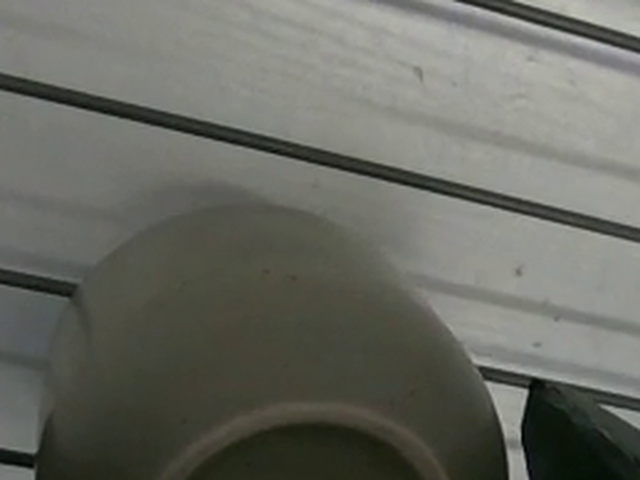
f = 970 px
Pixel 572,463 and pixel 638,206: which of them is farther from the lens?
Answer: pixel 638,206
Which lies at a shorter distance from the camera: pixel 255,55 or pixel 282,350?
Answer: pixel 282,350
Checking: how far is pixel 376,132 from my camera right now in cm? No need to be exact.
Answer: 18 cm
Work out how far pixel 525,248 is from the camera's viewpoint. Measure in cm. No need to be exact.
Answer: 19 cm
Tell me the distance between pixel 255,55 and pixel 638,206. Measure in cm. No need to be exact.
Answer: 8 cm
Measure pixel 282,350 to pixel 572,463, straight line. Measure in cm. No need to be exact.
Answer: 5 cm
Distance of pixel 107,157 from the lens in cm? No need to be exact.
Answer: 17 cm
